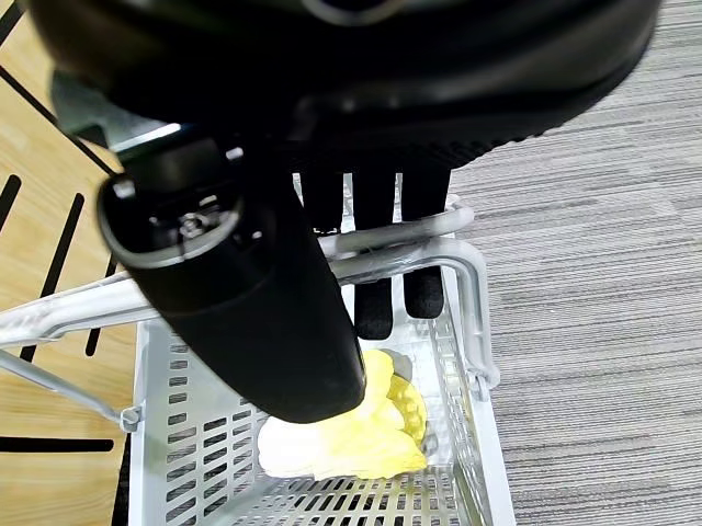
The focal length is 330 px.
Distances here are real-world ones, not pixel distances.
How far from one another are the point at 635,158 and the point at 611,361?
1.579ft

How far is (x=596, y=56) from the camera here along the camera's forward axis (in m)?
0.044

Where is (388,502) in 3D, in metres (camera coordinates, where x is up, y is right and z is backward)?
(-0.197, 0.034, -0.282)

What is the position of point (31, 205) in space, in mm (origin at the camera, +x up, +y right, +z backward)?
(95, -442, -452)

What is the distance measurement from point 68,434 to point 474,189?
84.8 centimetres

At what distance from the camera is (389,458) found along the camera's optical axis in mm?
322

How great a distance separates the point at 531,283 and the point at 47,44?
27.81 inches

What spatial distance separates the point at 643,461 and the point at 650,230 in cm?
42.8

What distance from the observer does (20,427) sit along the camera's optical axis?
15.29 inches

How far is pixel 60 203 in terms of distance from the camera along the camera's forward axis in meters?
0.498

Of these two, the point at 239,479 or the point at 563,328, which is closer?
the point at 239,479

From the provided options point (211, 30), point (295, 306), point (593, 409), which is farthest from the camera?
point (593, 409)

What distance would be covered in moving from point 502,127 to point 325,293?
48 mm

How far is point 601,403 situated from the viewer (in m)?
0.522

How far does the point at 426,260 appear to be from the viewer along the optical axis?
0.103m

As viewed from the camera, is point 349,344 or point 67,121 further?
point 349,344

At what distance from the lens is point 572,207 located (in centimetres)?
69.3

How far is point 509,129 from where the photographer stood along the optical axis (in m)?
0.053

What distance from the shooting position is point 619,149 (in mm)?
741

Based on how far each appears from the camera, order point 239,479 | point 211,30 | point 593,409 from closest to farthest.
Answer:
point 211,30, point 239,479, point 593,409

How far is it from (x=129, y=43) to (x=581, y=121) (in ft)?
3.349

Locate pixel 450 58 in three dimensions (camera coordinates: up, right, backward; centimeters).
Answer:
(2.8, 1.3, -4.3)

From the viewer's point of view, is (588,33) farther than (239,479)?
No
